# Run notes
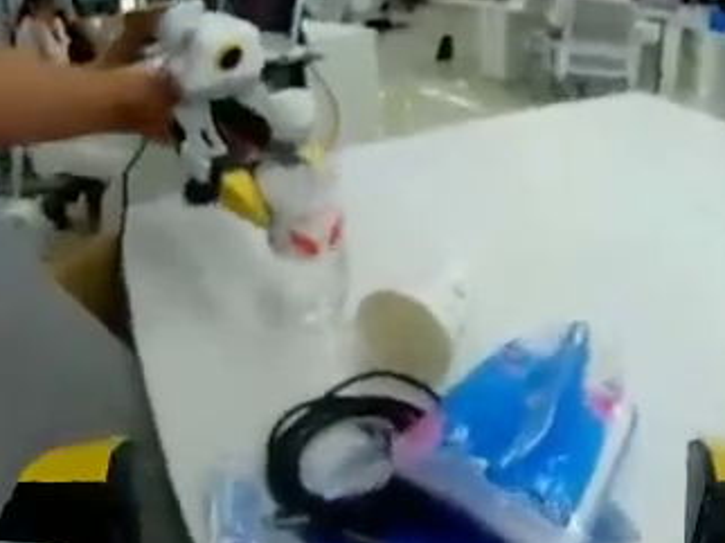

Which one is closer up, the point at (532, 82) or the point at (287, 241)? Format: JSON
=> {"estimate": "point at (287, 241)"}
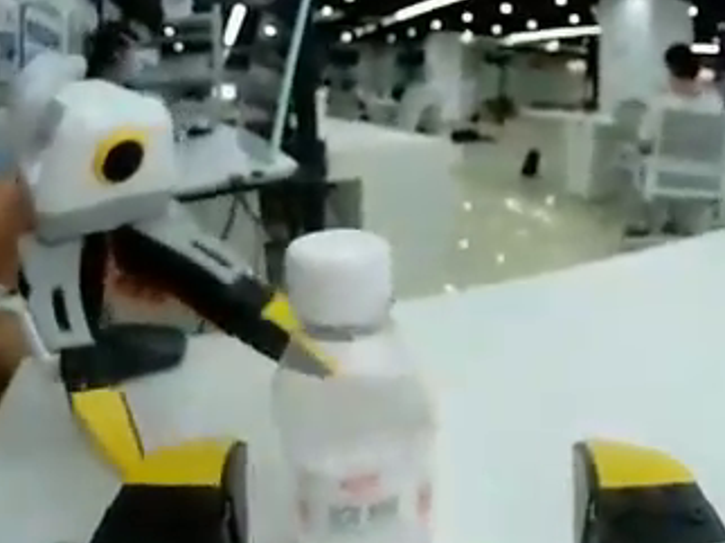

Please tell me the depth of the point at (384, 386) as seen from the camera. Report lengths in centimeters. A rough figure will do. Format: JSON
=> {"estimate_cm": 15}
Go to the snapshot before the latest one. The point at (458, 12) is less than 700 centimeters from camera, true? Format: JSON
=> {"estimate": true}
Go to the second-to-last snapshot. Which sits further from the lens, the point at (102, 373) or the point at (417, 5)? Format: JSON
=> {"estimate": "point at (417, 5)"}
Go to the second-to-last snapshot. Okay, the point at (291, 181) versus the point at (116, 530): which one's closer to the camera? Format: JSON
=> {"estimate": "point at (116, 530)"}
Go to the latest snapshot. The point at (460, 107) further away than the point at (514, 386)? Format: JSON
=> {"estimate": true}
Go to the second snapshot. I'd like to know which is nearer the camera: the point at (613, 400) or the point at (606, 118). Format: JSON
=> {"estimate": "point at (613, 400)"}
